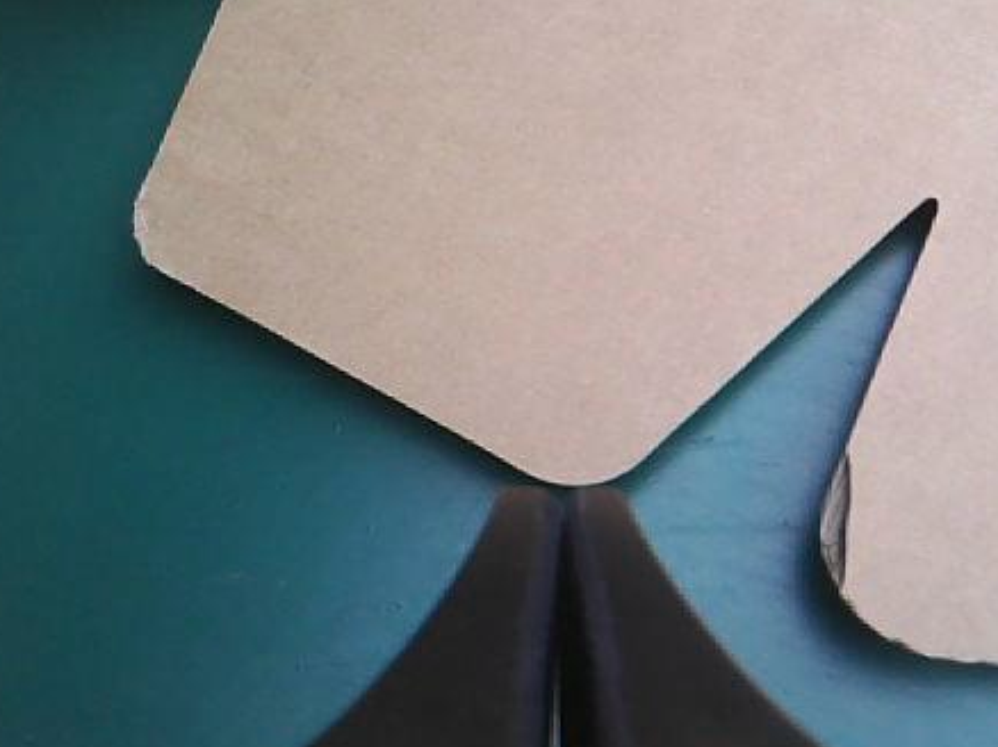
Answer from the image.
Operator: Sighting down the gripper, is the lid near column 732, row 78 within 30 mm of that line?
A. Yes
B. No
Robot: B.
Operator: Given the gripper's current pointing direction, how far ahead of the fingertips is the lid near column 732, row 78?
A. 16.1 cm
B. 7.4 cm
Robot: A.
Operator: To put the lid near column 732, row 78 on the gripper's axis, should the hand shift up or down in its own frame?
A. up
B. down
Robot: A.
